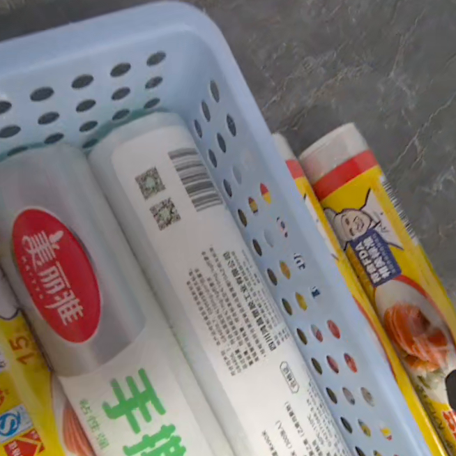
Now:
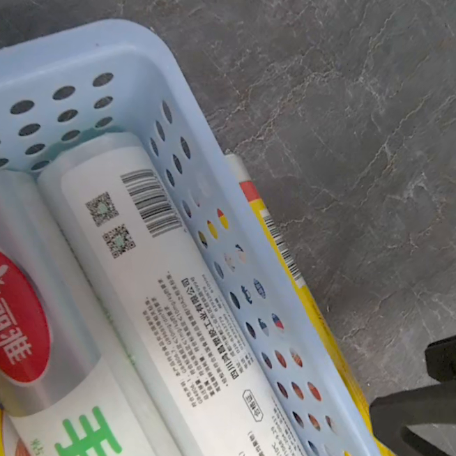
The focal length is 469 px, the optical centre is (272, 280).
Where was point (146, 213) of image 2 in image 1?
[190, 189]
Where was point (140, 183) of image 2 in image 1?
[185, 160]
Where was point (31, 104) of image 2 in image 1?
[90, 79]
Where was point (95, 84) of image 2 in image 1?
[149, 62]
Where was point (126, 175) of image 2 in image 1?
[173, 152]
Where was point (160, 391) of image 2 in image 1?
[199, 359]
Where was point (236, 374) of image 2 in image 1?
[273, 346]
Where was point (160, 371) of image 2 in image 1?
[201, 340]
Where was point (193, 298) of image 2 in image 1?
[234, 271]
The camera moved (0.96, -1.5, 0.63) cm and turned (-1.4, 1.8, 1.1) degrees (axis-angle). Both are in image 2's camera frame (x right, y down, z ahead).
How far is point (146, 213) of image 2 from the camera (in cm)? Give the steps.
In image 1: (190, 189)
Lens distortion: small, but non-square pixels can throw off triangulation
Estimated depth ≈ 19.1 cm
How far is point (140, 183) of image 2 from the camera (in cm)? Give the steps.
In image 1: (185, 160)
Lens distortion: small, but non-square pixels can throw off triangulation
Estimated depth ≈ 19.3 cm
